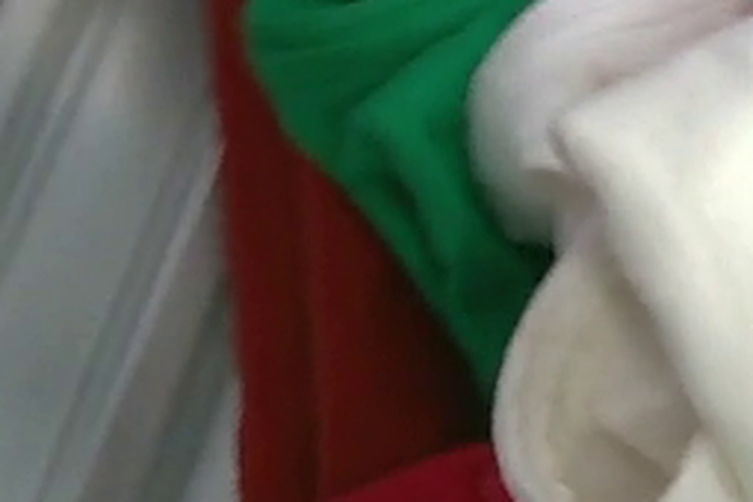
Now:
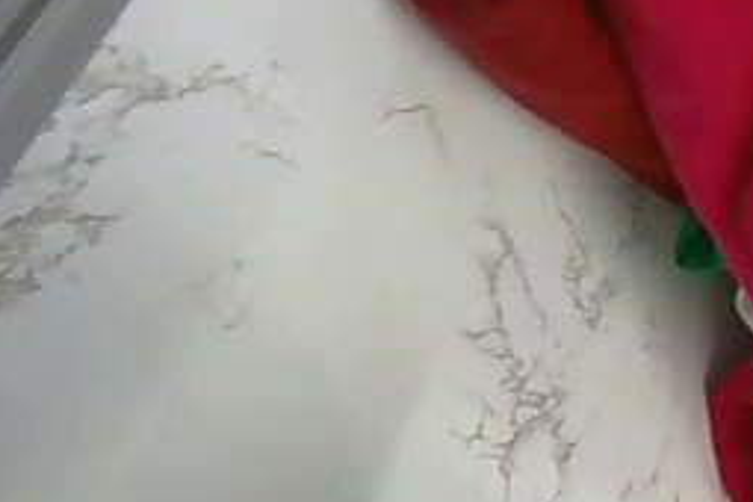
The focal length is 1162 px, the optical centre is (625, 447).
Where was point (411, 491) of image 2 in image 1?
out of view
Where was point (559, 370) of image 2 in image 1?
out of view
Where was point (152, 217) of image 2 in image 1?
out of view
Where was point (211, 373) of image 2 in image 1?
out of view
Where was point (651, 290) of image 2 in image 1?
out of view
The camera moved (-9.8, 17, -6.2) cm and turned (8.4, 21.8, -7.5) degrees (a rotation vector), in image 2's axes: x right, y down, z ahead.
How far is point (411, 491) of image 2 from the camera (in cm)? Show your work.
Match in image 1: out of view, so can't triangulate
Depth ≈ 21.9 cm
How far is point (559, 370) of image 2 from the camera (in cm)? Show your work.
Match in image 1: out of view, so can't triangulate
Depth ≈ 25.2 cm
